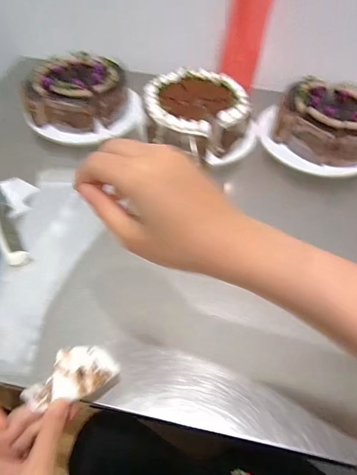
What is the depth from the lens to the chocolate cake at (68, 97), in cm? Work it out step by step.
Edges: (22, 92), (127, 92)
Real size parallel to the image plane ≈ 19.2 cm
Size in the image = 127 − 22 = 105 px
Focal length ≈ 320 px
Depth = focal length × real size ÷ size in the image = 320 × 19.2 ÷ 105 = 58.5 cm
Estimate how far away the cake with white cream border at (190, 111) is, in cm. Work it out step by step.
Edges: (144, 117), (251, 117)
Real size parallel to the image plane ≈ 18.4 cm
Size in the image = 251 − 144 = 107 px
Depth = focal length × real size ÷ size in the image = 320 × 18.4 ÷ 107 = 55.0 cm
